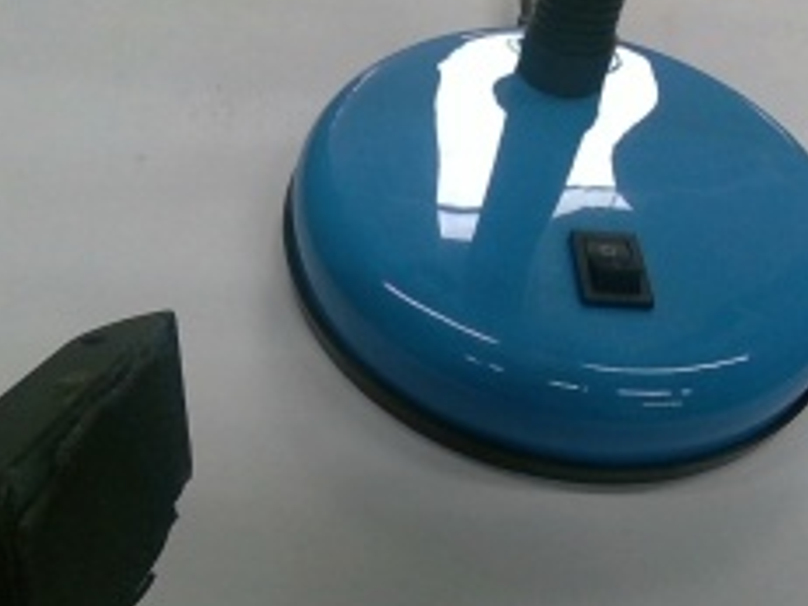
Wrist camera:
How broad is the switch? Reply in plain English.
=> Close to 0.014m.
